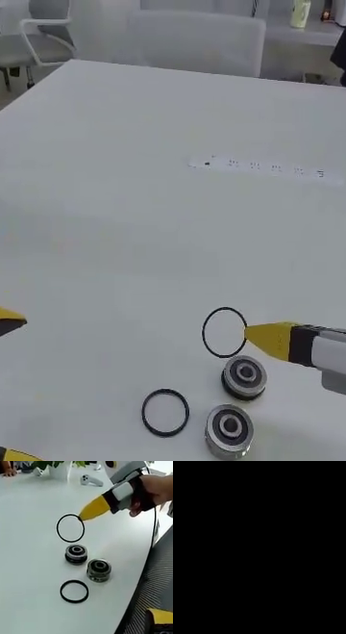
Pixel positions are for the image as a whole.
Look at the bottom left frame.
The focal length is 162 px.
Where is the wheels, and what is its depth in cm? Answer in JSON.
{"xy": [77, 554], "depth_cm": 29.5}
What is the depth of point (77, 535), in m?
0.39
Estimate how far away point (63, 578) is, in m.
0.27
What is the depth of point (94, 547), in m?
0.35
